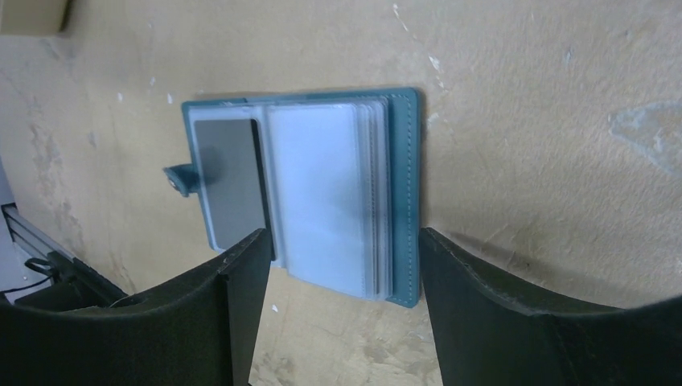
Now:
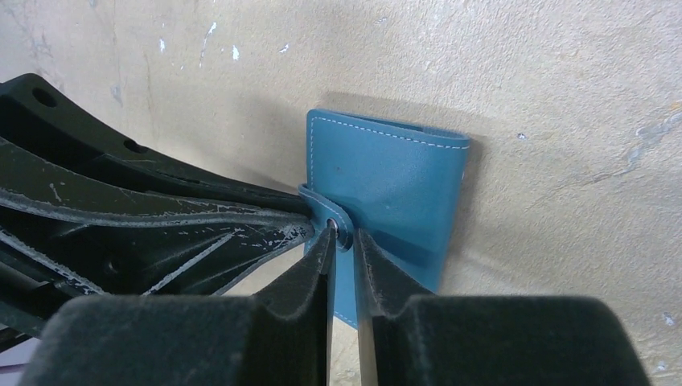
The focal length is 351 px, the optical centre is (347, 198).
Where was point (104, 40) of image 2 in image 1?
[79, 97]
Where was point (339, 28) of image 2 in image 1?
[232, 73]
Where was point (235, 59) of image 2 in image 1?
[170, 103]
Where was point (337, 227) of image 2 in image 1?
moved
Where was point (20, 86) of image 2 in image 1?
moved
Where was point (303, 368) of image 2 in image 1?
on the gripper
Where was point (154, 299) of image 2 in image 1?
on the gripper
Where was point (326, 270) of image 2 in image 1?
on the gripper
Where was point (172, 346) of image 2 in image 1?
on the gripper
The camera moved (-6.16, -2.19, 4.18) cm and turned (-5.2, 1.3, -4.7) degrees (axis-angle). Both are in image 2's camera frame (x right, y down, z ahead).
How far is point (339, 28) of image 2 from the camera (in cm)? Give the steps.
Match in image 1: (232, 73)
Lens distortion: small
Without the rotation = (232, 73) rotated by (5.2, -1.3, 4.7) degrees = (231, 25)
Disparity in x = 231 - 339 = -108 px
Pixels from centre = 231 - 347 = -116 px
Depth = (focal length * move right - pixels from centre * move ahead) / disparity = (351 * (-6.16) - (-116) * 4.18) / (-108) = (-2162.16 - (-484.88)) / (-108) = -1677.28 / (-108) = 15.5 cm
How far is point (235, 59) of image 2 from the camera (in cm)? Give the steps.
Match in image 1: (170, 103)
Lens distortion: small
Without the rotation = (170, 103) rotated by (5.2, -1.3, 4.7) degrees = (164, 51)
Disparity in x = 164 - 235 = -71 px
Pixels from centre = 164 - 347 = -183 px
Depth = (focal length * move right - pixels from centre * move ahead) / disparity = (351 * (-6.16) - (-183) * 4.18) / (-71) = (-2162.16 - (-764.94)) / (-71) = -1397.22 / (-71) = 19.7 cm
